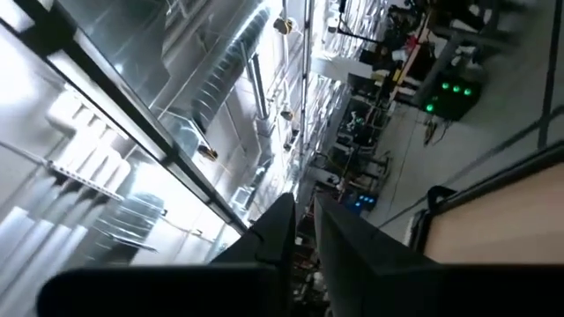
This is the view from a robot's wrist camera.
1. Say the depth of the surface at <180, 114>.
298.2 cm
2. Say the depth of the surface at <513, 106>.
232.6 cm
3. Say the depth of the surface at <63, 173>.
173.0 cm
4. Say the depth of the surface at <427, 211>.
76.8 cm
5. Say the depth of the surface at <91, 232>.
241.5 cm
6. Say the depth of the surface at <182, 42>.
284.4 cm
